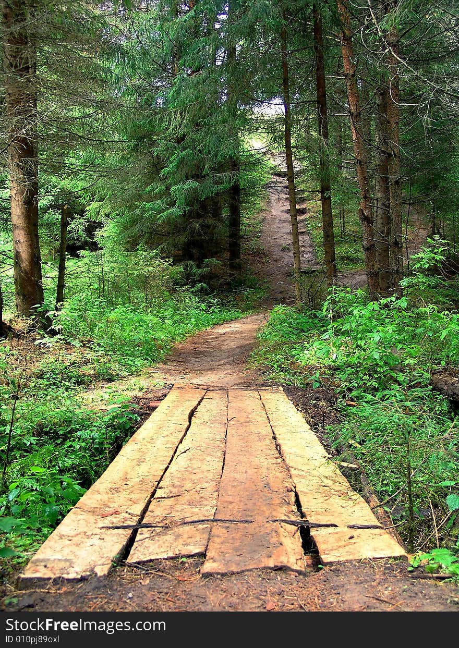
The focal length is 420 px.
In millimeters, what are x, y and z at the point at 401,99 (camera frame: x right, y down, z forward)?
(4152, -5415, 10078)

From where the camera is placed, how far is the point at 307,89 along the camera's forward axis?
36.0ft

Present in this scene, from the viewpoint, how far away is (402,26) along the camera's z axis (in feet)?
27.5

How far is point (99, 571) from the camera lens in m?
2.04

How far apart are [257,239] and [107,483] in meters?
23.1

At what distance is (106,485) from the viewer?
118 inches

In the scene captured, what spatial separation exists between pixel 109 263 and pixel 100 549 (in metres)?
12.6

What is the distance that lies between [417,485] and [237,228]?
17412mm

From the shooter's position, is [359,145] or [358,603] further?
[359,145]

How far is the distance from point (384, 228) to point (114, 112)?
6983 mm

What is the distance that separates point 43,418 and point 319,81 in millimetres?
9427

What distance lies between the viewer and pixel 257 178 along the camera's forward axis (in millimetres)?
19516

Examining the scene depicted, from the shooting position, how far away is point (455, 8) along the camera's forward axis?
738cm

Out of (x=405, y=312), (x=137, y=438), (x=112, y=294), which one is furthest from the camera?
(x=112, y=294)

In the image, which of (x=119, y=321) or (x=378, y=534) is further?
(x=119, y=321)

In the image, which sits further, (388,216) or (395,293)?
(388,216)

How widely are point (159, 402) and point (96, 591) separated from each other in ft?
11.4

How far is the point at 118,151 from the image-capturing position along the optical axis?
12.4m

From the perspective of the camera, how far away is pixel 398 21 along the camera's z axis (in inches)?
247

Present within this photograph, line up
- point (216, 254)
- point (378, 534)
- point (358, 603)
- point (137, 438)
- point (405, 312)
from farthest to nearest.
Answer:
1. point (216, 254)
2. point (405, 312)
3. point (137, 438)
4. point (378, 534)
5. point (358, 603)

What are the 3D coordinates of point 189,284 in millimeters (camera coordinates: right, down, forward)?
(-1620, -1589, 16766)

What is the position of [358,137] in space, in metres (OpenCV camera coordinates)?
(2.33, -3.37, 7.56)

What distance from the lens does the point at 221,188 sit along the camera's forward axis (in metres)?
15.0
